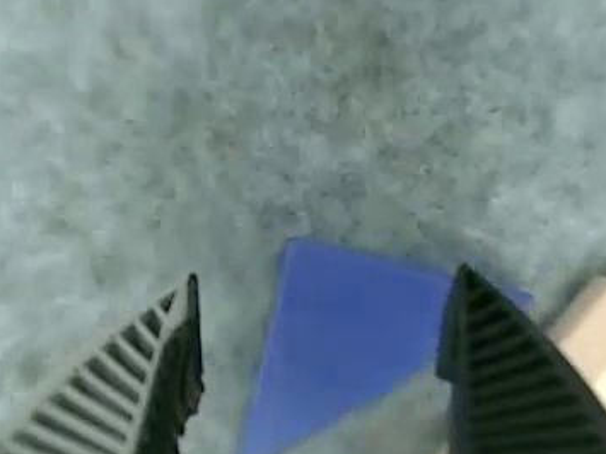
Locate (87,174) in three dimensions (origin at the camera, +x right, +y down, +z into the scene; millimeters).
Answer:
(-42, -10, 149)

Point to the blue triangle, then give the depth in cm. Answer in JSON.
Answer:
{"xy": [335, 338], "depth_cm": 15.2}

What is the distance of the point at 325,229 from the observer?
15.2 cm

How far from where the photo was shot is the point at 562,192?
0.511ft

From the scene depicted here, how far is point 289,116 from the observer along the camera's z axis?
0.152m

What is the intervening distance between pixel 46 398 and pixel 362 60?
0.090 m

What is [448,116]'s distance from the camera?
0.154 m

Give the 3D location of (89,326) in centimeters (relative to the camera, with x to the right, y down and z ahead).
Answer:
(-4.1, 1.9, 14.8)

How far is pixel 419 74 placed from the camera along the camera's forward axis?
6.04 inches

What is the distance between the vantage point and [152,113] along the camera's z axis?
15.0 cm

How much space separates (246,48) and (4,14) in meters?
0.047

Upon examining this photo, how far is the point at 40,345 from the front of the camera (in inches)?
5.82

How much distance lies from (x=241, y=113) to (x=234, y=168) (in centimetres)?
1.1

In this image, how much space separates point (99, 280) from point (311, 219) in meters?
0.042

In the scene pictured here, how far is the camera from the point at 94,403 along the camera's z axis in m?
0.096
